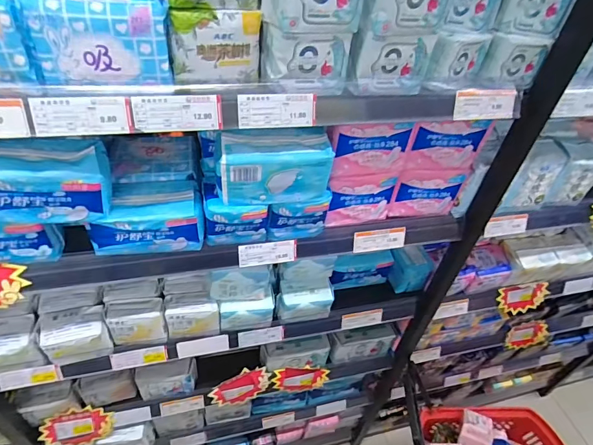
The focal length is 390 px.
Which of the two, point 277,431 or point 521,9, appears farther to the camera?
point 277,431

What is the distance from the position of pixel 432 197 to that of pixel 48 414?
3.044ft

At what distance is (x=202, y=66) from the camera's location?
0.44 meters

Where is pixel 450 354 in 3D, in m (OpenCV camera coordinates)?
(0.474, 0.405, 1.199)

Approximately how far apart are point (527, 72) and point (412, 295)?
52.1 cm

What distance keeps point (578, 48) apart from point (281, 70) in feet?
1.36

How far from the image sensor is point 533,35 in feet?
1.77

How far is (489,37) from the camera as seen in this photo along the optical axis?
20.91 inches

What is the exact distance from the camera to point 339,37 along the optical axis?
0.45 metres

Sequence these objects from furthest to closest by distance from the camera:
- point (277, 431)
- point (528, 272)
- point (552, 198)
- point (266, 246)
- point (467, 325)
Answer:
point (277, 431), point (467, 325), point (528, 272), point (552, 198), point (266, 246)

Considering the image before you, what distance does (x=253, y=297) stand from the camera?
74.5 cm

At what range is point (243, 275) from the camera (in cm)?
69.7

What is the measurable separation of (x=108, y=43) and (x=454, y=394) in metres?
1.62

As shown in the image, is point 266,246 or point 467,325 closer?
point 266,246

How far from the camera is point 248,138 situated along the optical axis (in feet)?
1.75

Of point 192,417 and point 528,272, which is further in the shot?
point 192,417

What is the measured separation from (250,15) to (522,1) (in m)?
0.38

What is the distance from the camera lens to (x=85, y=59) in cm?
39.8

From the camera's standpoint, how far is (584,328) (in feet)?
4.61

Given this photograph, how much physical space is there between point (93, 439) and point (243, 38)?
94.6 cm

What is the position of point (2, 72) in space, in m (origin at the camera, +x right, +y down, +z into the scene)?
(-0.292, -0.149, 0.386)

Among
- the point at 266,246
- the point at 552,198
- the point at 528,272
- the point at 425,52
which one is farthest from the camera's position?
the point at 528,272

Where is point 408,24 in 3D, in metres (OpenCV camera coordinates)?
(0.130, -0.230, 0.453)
